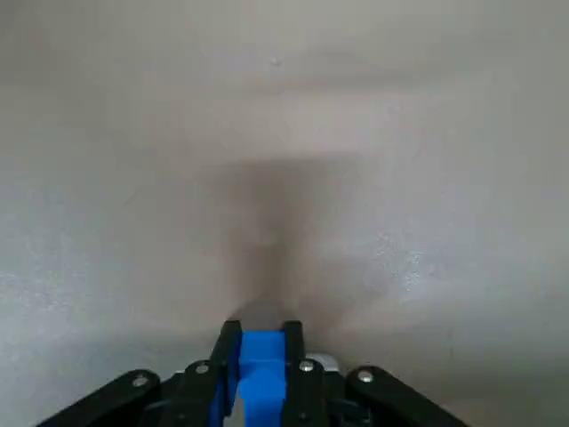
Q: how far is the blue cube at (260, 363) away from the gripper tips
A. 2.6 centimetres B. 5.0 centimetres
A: A
